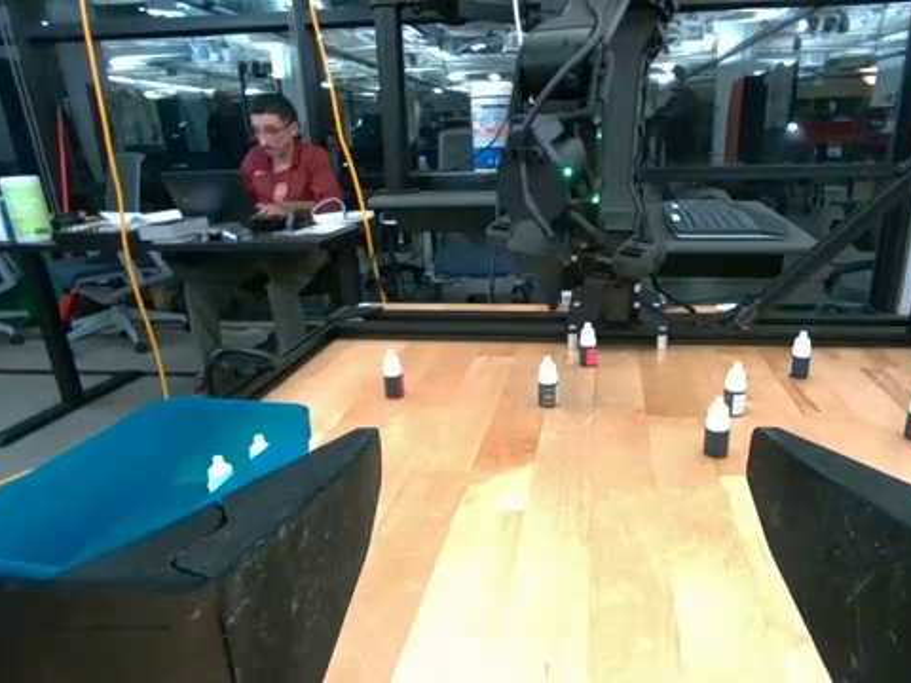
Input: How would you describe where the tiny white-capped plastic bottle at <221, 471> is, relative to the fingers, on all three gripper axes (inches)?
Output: Left 8.3 inches, down 6.5 inches, forward 10.3 inches
